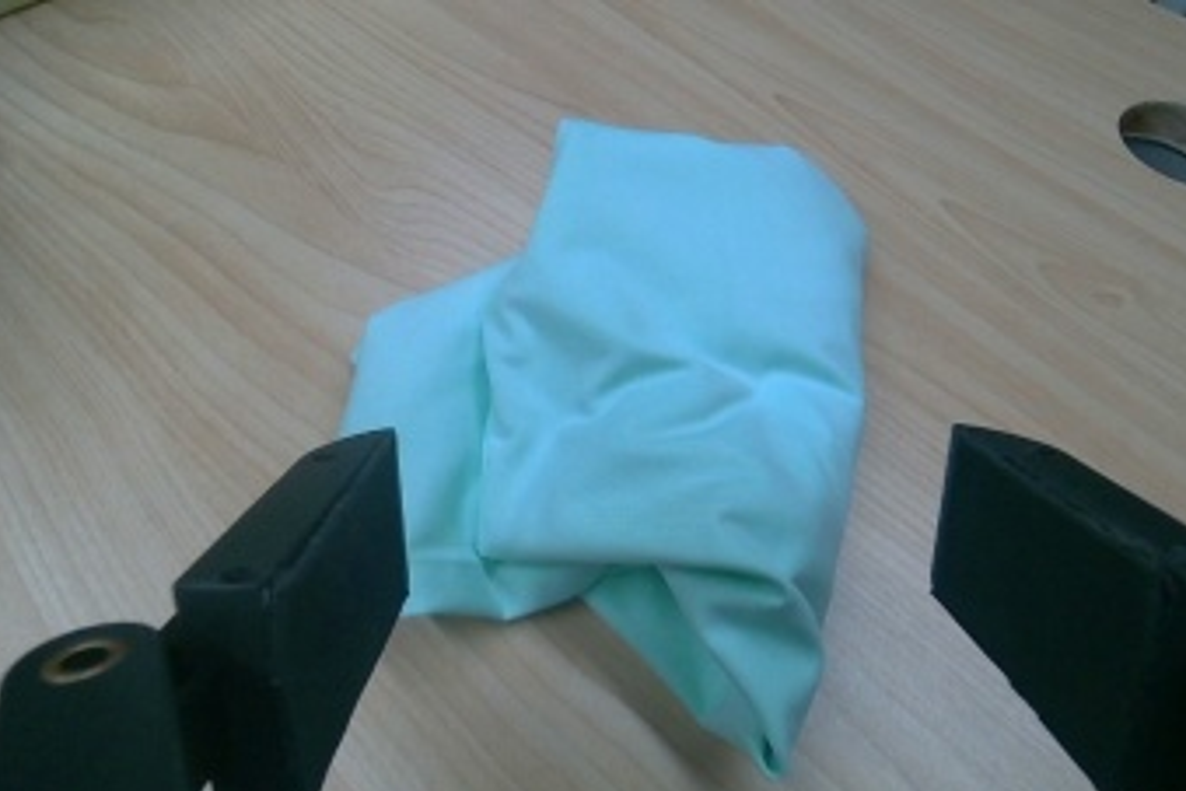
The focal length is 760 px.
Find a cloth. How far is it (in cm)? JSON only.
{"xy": [662, 404], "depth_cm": 17.1}
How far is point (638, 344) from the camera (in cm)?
17.8
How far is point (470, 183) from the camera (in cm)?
25.9
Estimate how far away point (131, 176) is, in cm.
25.3
